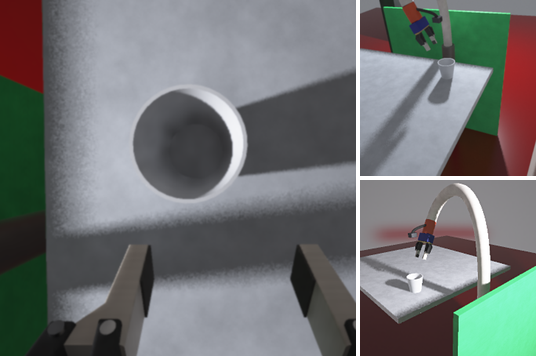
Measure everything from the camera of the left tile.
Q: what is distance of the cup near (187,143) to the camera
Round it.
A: 11 in
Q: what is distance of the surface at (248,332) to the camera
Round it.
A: 11 in
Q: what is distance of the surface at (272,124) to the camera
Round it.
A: 11 in
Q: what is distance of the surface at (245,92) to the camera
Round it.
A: 11 in
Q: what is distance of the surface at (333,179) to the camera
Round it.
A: 11 in
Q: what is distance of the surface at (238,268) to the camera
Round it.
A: 11 in
